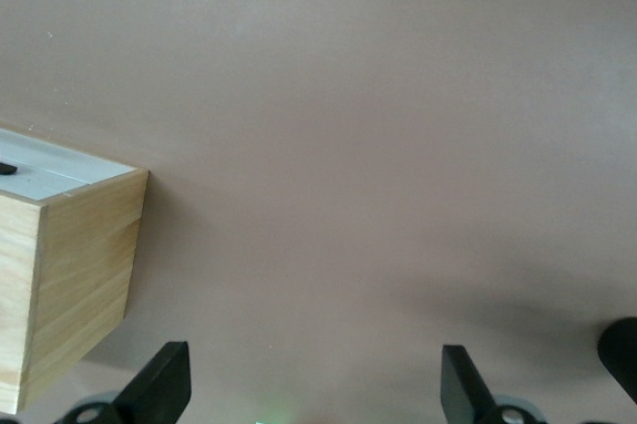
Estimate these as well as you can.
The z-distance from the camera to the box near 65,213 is 45.4 centimetres.
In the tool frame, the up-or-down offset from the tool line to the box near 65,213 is 0.9 centimetres up.
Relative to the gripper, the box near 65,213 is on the left.
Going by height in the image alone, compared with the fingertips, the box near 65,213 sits higher.
